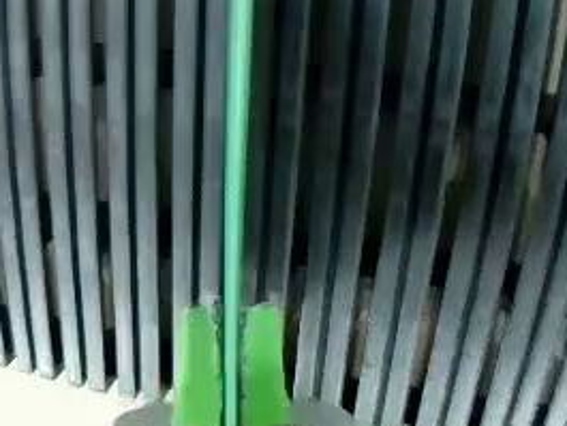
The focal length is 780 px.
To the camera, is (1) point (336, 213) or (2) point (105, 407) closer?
(1) point (336, 213)

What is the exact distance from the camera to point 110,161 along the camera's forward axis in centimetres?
17.3

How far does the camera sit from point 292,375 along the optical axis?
0.19 metres

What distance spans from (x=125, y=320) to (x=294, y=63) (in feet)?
0.27

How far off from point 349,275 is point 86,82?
0.240ft

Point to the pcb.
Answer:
(244, 48)

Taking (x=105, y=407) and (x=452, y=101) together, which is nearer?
(x=452, y=101)

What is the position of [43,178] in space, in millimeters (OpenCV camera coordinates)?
(-58, -8, 183)

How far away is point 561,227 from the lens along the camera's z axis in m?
0.16

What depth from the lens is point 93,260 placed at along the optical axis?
18.7 cm

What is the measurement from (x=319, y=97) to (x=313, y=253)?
0.04 metres

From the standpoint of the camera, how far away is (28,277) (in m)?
0.19

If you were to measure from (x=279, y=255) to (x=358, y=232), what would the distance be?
0.02 meters

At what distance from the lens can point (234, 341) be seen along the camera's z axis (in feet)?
0.43

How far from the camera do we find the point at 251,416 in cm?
12.7

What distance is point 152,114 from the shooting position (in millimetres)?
166

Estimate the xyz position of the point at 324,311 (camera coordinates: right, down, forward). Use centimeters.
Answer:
(1.0, 2.3, 18.2)
